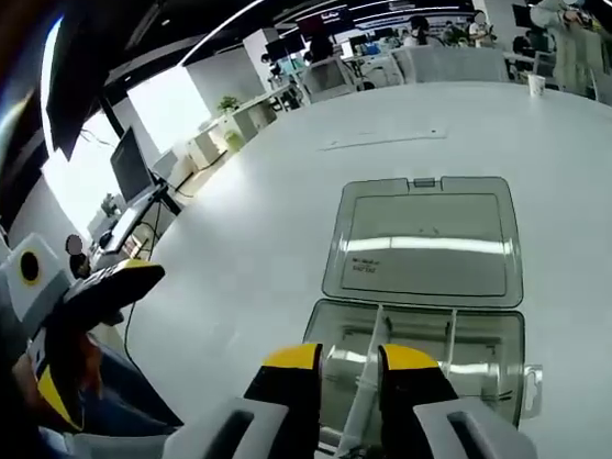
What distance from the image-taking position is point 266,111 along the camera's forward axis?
378.4 centimetres

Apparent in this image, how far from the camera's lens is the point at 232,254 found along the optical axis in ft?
1.226

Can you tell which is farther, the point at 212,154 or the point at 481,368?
the point at 212,154

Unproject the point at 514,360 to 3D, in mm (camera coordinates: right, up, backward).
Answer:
(132, -85, -84)

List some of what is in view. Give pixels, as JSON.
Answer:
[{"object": "clear plastic box", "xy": [488, 346]}]

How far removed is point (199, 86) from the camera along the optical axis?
13.268 feet

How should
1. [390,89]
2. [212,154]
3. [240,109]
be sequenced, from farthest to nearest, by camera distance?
[212,154] → [240,109] → [390,89]

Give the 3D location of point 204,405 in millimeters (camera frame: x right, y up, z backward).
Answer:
(-129, -199, -192)

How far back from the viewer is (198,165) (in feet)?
13.882

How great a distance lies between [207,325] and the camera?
28.2 cm

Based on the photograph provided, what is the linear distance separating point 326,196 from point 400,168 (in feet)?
0.431

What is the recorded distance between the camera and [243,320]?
263mm

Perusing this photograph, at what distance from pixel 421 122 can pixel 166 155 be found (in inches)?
88.14

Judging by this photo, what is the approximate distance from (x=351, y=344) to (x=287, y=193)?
31.3 centimetres

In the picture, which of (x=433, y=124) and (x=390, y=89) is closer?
(x=433, y=124)

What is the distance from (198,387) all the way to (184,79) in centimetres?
556.8

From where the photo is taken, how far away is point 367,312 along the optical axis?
16.7 cm

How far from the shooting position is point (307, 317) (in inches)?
9.02
